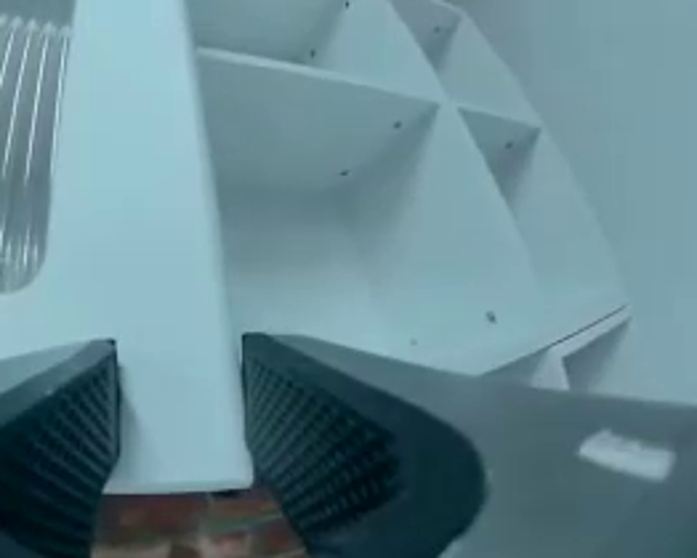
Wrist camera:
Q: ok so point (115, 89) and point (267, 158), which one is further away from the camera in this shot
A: Point (267, 158).
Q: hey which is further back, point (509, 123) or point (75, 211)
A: Point (509, 123).
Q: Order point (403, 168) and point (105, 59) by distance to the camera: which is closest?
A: Point (105, 59).
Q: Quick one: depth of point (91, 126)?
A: 0.105 m.
